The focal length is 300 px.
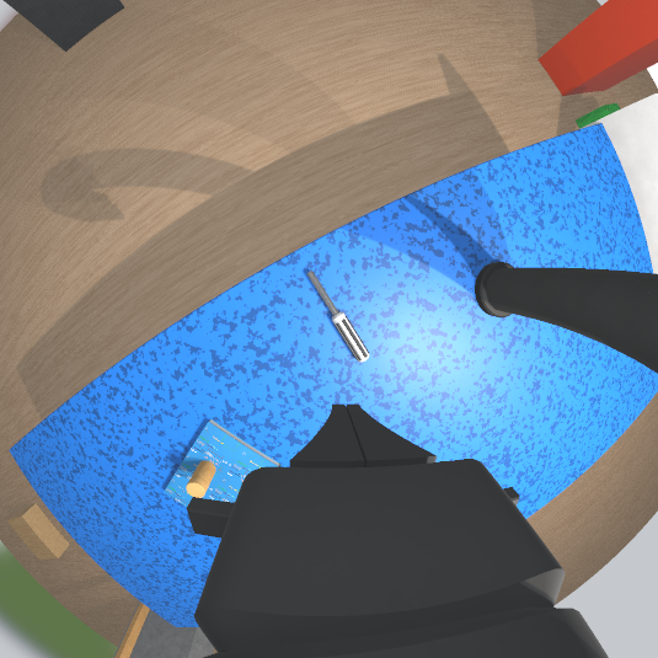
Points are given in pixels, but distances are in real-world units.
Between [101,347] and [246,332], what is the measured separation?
3.984ft

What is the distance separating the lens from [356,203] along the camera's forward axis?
3.741ft

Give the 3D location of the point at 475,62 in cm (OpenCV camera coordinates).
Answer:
(78.3, -140.6, 103.3)

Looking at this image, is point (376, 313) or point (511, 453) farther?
point (511, 453)

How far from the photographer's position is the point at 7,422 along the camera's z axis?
1.20 m

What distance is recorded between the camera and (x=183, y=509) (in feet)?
1.60

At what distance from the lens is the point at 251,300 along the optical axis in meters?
0.43

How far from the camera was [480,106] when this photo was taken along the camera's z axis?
108.1cm

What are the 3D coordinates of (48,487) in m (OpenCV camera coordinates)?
(-0.730, 0.418, 0.473)

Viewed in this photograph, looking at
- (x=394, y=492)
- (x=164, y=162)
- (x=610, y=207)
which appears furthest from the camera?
(x=164, y=162)

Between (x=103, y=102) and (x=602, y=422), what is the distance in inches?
93.95

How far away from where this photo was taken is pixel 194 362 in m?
0.44

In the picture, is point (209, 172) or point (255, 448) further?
point (209, 172)

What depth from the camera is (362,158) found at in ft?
3.64

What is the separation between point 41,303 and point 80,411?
1285 millimetres

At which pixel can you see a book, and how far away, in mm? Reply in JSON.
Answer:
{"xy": [225, 461], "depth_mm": 457}

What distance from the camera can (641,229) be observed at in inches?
17.59

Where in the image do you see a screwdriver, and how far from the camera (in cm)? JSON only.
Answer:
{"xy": [342, 324], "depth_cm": 42.4}

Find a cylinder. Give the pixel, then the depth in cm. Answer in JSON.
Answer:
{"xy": [201, 479], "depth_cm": 40.4}

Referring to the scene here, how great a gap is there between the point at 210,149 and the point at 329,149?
1.648 ft
